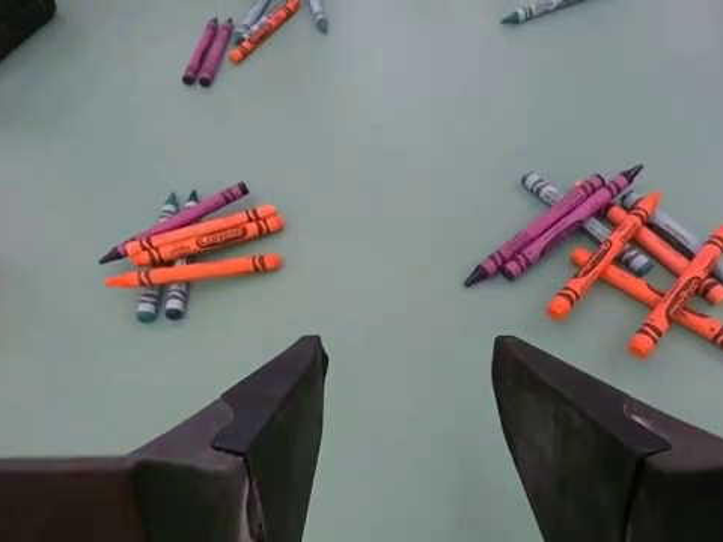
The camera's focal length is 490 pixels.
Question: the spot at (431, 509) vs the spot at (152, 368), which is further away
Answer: Comparing how far the spot at (431, 509) and the spot at (152, 368) are from the camera, the farther is the spot at (152, 368).

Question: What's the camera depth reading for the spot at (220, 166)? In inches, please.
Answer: In camera coordinates, the spot at (220, 166) has a depth of 13.1 inches.

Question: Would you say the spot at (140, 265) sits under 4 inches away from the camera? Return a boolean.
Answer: False

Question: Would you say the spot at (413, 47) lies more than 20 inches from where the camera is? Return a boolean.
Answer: False

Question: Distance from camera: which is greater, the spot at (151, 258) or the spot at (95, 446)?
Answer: Given the spot at (151, 258) and the spot at (95, 446), the farther one from the lens is the spot at (151, 258).

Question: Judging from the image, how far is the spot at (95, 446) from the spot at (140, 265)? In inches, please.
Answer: The spot at (140, 265) lies at a distance from the spot at (95, 446) of about 3.8 inches.

